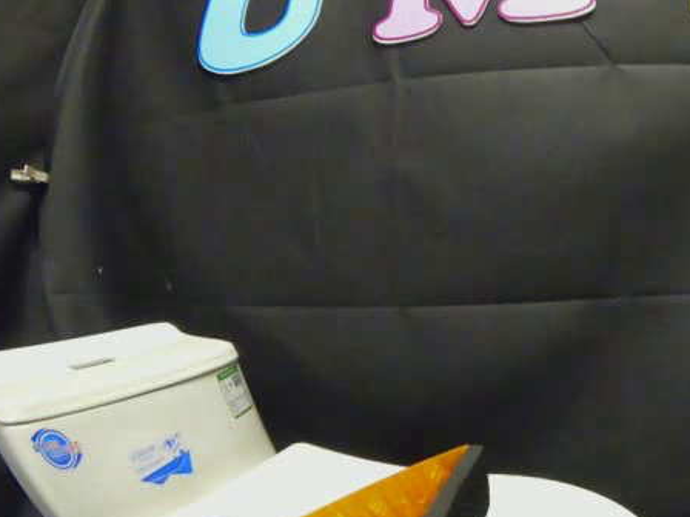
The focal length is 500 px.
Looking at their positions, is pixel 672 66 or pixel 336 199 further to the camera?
pixel 336 199

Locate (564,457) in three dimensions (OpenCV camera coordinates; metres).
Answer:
(0.341, 0.412, 0.750)

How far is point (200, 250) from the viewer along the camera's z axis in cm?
103.6

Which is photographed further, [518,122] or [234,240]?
[234,240]

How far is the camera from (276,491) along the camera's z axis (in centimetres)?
52.8

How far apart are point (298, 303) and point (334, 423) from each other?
26.8cm

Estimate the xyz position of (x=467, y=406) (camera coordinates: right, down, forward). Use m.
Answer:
(0.191, 0.294, 0.811)

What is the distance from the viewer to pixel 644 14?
0.609 m

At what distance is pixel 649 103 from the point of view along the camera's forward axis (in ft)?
2.047

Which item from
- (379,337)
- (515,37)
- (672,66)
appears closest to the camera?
(672,66)

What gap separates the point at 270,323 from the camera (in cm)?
96.8

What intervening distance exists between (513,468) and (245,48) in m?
1.058

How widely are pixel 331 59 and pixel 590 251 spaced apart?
0.612 metres

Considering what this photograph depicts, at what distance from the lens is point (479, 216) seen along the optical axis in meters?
0.766

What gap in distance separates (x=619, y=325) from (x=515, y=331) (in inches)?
6.71

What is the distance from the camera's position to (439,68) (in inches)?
30.55

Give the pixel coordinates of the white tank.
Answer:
(103, 420)

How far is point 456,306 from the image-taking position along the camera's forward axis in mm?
799
